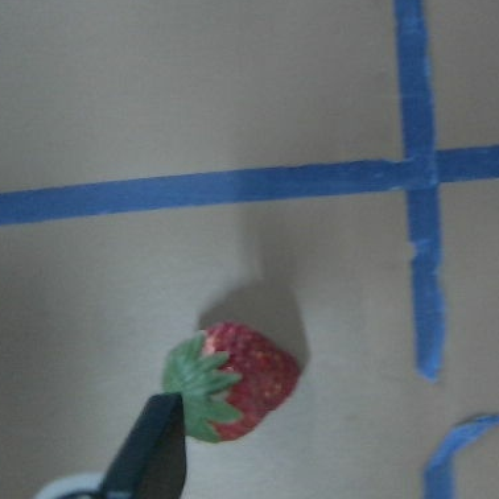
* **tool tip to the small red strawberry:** 4 cm
